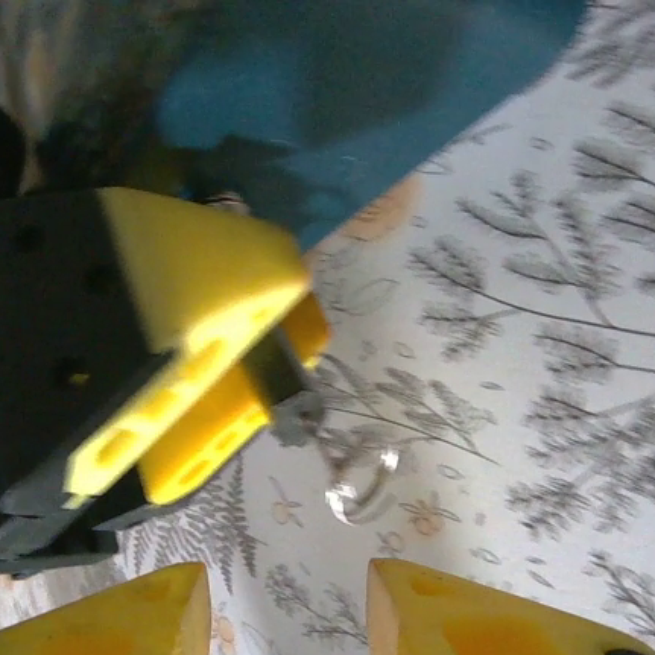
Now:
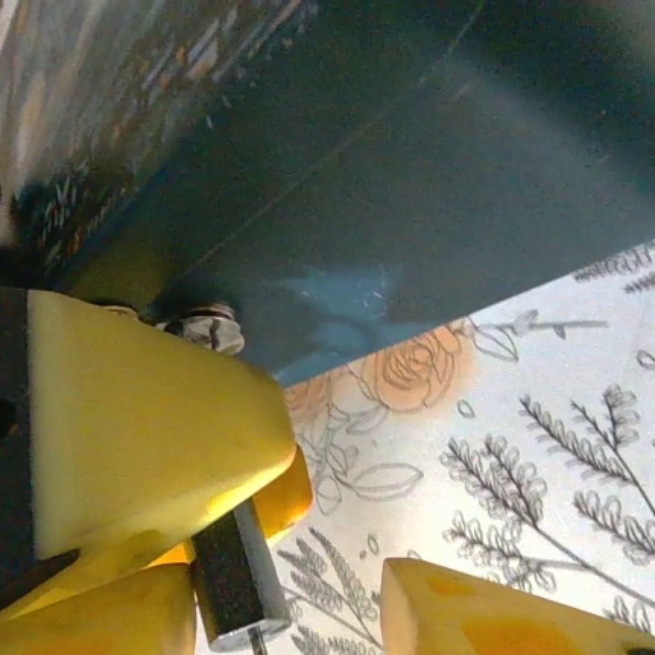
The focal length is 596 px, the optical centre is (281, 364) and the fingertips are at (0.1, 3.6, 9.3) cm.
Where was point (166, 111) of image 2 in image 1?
[165, 38]
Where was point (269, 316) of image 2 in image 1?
[268, 195]
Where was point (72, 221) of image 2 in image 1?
[104, 141]
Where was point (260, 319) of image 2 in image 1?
[262, 199]
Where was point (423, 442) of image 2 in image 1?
[392, 258]
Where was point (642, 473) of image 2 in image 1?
[547, 226]
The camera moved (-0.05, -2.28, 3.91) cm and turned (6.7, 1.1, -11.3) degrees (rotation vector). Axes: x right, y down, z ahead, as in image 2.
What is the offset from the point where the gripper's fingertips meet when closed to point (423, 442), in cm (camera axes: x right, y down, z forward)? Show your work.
Same point in image 1: (392, 258)
Lens distortion: small
Corrected for the turn = (392, 258) rotated by (-6.7, -1.1, 11.3) degrees = (391, 351)
Shift in y = 351 - 442 = -91 px
Pixels from centre = 351 - 364 = -13 px
Depth = (focal length · move down - pixels from centre · move ahead) / shift = (596 · (-2.28) - (-13) · 3.91) / (-91) = (-1358.88 - (-50.83)) / (-91) = -1308.05 / (-91) = 14.4 cm
Right of the camera = (x - centre x) · depth / focal length = (423 - 281) · 14.4 / 596 = 3.4 cm
Down from the camera = (y - centre y) · depth / focal length = (442 - 364) · 14.4 / 596 = 1.9 cm
Offset = (right, down, depth) - fingertips = (3.4, 1.9, 14.4) - (0.1, 3.6, 9.3) = (3.3, -1.7, 5.1) cm
Would the fingertips close on that exact spot? no
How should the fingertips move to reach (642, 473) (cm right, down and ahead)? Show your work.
Same point in image 1: (547, 226)
Lens distortion: small
Corrected for the turn = (547, 226) rotated by (-6.7, -1.1, 11.3) degrees = (544, 350)
Shift in y = 350 - 473 = -123 px
Pixels from centre = 350 - 364 = -14 px
Depth = (focal length · move down - pixels from centre · move ahead) / shift = (596 · (-2.28) - (-14) · 3.91) / (-123) = (-1358.88 - (-54.74)) / (-123) = -1304.14 / (-123) = 10.6 cm
Right of the camera = (x - centre x) · depth / focal length = (642 - 281) · 10.6 / 596 = 6.4 cm
Down from the camera = (y - centre y) · depth / focal length = (473 - 364) · 10.6 / 596 = 1.9 cm
Offset = (right, down, depth) - fingertips = (6.4, 1.9, 10.6) - (0.1, 3.6, 9.3) = (6.3, -1.7, 1.3) cm
Would the fingertips close on that exact spot? no
